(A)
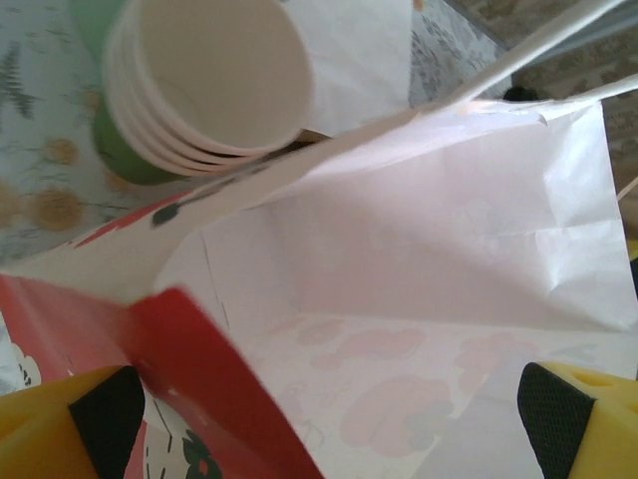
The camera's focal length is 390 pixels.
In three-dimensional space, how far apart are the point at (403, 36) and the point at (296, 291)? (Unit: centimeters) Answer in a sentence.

The vector from the point at (403, 36) to the point at (296, 291) has a length of 30.3 cm.

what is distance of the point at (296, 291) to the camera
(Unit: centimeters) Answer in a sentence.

Relative to the camera, the point at (296, 291) sits at a depth of 36.3 cm.

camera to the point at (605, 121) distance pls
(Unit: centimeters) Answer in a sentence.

The scene depth at the point at (605, 121) is 68.0 cm.

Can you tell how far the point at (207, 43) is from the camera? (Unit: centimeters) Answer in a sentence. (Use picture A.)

From the look of it, the point at (207, 43) is 21.2 cm from the camera.

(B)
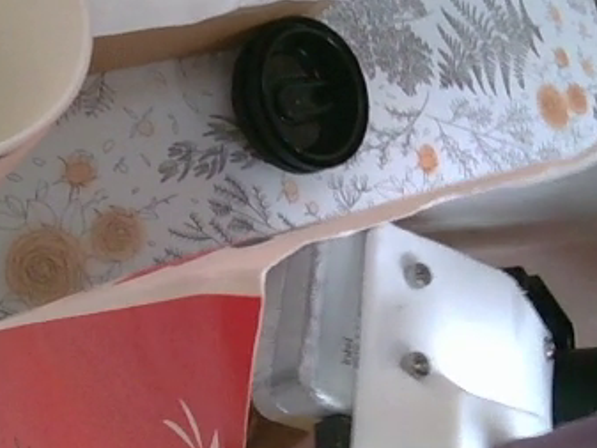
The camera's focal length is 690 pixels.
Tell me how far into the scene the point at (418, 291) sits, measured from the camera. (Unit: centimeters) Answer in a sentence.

The point at (418, 291) sits 14.7 cm from the camera.

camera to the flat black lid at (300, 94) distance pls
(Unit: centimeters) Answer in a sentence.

The flat black lid at (300, 94) has a depth from the camera of 42.5 cm.

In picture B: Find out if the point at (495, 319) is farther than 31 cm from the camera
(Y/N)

N

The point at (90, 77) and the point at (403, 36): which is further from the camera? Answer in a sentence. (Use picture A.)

Comparing the point at (403, 36) and the point at (90, 77), the more distant object is the point at (403, 36).

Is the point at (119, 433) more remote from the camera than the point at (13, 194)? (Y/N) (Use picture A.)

N

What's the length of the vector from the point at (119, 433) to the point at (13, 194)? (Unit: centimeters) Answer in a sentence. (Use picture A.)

The actual distance between the point at (119, 433) and the point at (13, 194) is close to 22.6 cm.

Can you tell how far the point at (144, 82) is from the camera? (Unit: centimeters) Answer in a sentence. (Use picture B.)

From the look of it, the point at (144, 82) is 38.4 cm from the camera.

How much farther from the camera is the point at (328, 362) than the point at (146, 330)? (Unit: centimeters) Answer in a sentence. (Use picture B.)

From the viewpoint, the point at (328, 362) is farther than the point at (146, 330) by approximately 2.6 cm.

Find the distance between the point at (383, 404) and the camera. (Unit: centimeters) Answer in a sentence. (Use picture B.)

The estimated depth of the point at (383, 404) from the camera is 13.5 cm.

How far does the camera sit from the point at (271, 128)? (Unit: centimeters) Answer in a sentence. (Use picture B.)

The point at (271, 128) lies at roughly 39.5 cm from the camera.

